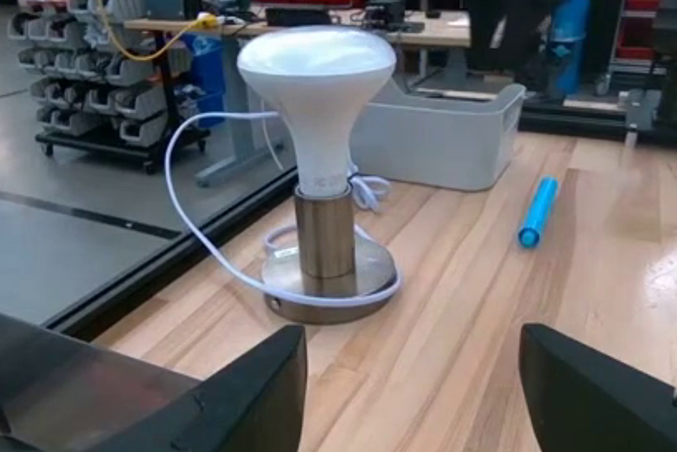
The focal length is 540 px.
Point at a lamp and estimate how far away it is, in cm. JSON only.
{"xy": [316, 70], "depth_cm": 29.2}
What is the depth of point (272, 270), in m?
0.40
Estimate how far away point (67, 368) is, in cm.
23.1
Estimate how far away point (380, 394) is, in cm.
30.7
